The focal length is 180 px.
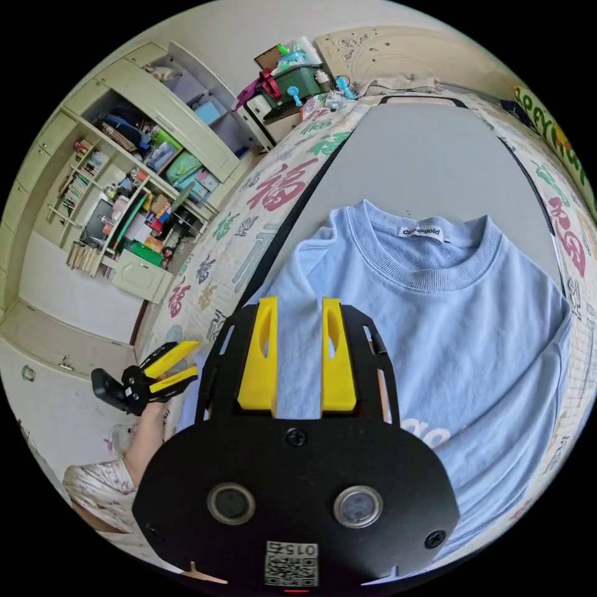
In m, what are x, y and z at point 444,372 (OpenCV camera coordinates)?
(0.142, 0.067, 0.130)

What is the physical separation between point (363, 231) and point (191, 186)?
74.30 inches

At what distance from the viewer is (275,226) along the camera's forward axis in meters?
0.355

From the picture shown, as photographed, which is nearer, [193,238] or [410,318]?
[410,318]

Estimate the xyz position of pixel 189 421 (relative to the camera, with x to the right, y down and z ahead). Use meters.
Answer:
(-0.223, 0.239, 0.269)

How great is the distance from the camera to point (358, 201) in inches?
10.18

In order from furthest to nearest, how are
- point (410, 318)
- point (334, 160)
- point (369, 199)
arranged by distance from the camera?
point (334, 160) → point (369, 199) → point (410, 318)

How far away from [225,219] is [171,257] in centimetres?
230.5

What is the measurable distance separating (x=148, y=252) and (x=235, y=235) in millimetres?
2156

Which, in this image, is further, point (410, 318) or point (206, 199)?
point (206, 199)

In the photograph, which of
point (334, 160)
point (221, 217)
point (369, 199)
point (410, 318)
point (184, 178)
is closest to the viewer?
point (410, 318)

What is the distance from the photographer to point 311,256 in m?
0.230

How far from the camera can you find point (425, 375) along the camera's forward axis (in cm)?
13.8

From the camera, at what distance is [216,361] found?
0.075 meters

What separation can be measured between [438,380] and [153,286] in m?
2.500

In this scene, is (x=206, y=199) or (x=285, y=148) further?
(x=206, y=199)

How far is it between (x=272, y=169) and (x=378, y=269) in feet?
1.911

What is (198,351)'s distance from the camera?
33.9cm

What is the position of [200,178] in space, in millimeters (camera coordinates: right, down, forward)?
(-1250, -1584, 1679)

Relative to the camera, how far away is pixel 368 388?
0.064 metres

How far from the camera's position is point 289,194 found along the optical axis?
389mm

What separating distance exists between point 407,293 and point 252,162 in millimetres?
2724

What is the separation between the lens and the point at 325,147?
0.414 meters
